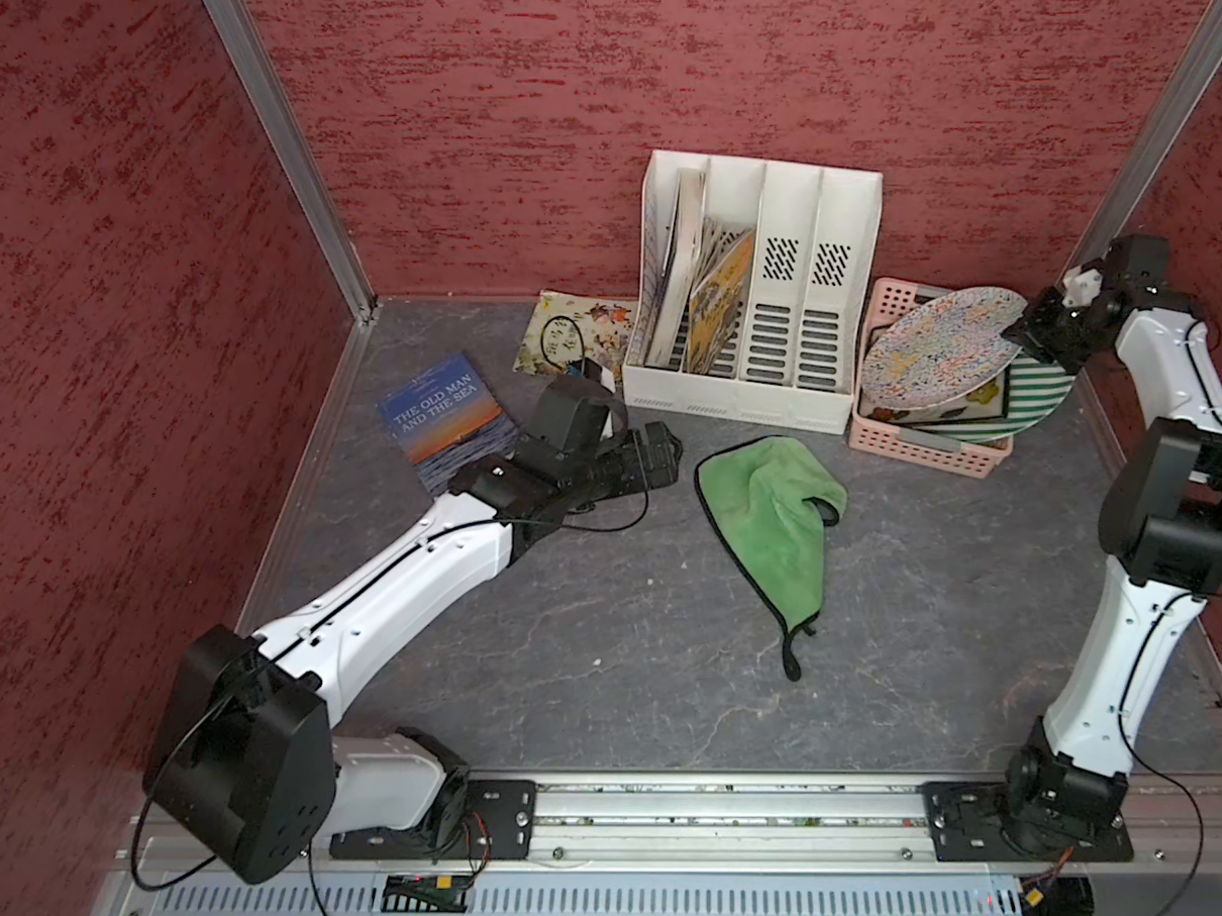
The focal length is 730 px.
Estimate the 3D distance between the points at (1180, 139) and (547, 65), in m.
0.855
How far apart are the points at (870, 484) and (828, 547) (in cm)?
11.6
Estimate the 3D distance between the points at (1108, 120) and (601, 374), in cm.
79.3
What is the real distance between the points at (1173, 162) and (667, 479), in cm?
83.6
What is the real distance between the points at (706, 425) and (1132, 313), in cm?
55.0
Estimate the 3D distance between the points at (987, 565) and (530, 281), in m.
0.824
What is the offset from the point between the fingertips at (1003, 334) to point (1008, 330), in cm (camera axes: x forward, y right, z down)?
-1.4, 0.1, -0.5
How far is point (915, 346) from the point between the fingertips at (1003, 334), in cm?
14.0
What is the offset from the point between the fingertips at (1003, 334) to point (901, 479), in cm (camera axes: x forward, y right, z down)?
2.4, -13.2, 20.1
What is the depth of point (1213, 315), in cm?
92.7
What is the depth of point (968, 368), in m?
0.992
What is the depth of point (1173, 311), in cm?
70.9
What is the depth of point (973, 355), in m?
1.003
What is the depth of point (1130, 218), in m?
1.096
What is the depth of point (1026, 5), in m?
0.887
